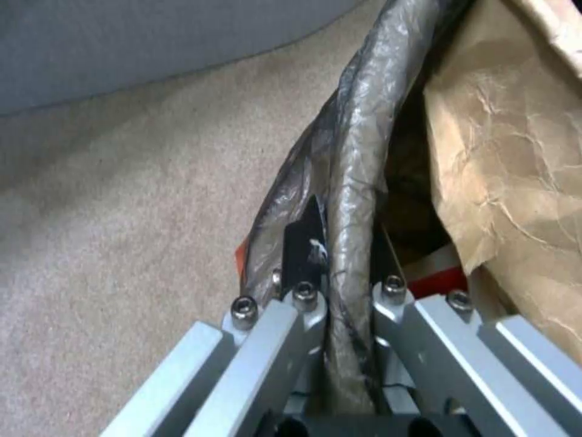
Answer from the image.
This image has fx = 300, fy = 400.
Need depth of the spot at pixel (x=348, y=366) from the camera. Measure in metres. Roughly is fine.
0.09 m
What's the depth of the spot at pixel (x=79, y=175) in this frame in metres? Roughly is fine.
0.43 m
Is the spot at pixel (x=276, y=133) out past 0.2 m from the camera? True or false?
True
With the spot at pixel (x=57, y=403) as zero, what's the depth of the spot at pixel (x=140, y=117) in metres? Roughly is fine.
0.08 m
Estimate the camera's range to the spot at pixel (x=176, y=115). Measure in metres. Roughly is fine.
0.45 m
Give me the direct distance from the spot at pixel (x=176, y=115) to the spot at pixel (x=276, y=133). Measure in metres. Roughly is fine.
0.15 m
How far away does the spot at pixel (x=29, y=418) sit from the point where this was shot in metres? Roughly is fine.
0.36 m
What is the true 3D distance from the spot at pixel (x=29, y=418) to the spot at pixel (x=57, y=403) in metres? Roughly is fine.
0.03 m
